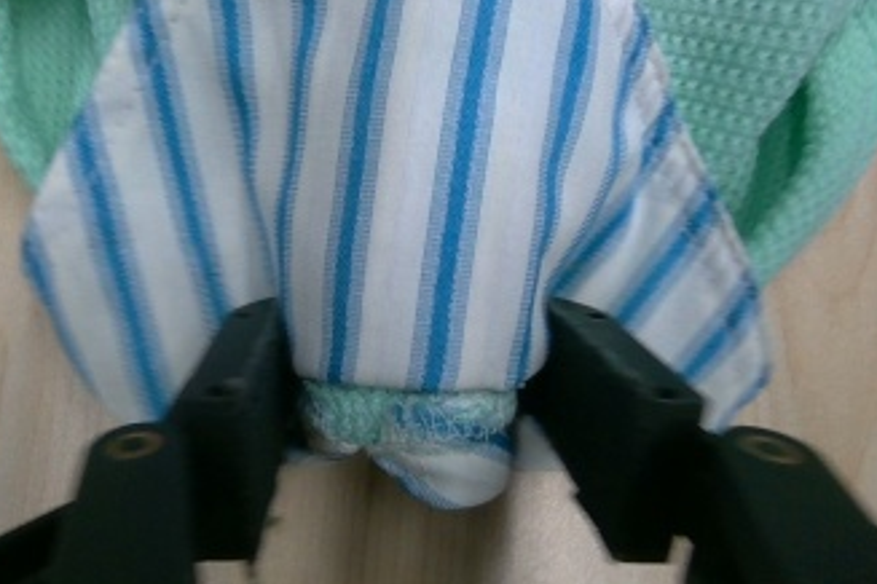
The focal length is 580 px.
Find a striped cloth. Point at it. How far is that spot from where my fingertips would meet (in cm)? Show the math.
Where the fingertips would meet: pixel (411, 346), depth ≈ 11.4 cm
Striped cloth: pixel (395, 159), depth ≈ 7.4 cm
Forward = object depth - fingertip depth = 7.4 - 11.4 = -4.0 cm
Right of the fingertips ≈ -0.5 cm
Down from the fingertips ≈ -2.6 cm
Straight-line distance = √(forward² + right² + down²) = √((-4.0)² + (-0.5)² + (-2.6)²) = 4.8 cm
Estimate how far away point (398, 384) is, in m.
0.076
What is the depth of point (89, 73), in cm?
10.2
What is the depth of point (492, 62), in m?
0.074
